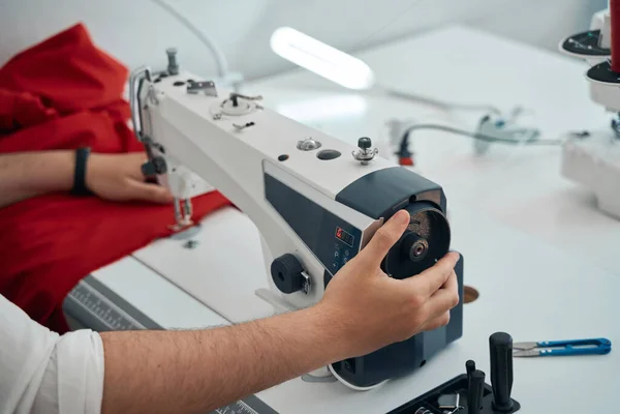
Q: To pick up the sewing machine seen at (295, 199), how wide is it across? Answer in m. Number only.
A: 0.20
Q: Pick the nearer of the black wristwatch and the sewing machine seen at (295, 199).
A: sewing machine
Q: What's your best estimate of how long the hand tool seen at (563, 348) is? Answer in m. Number only.
A: 0.11
Q: Need the black wristwatch's length. Answer in m. Number only.
A: 0.06
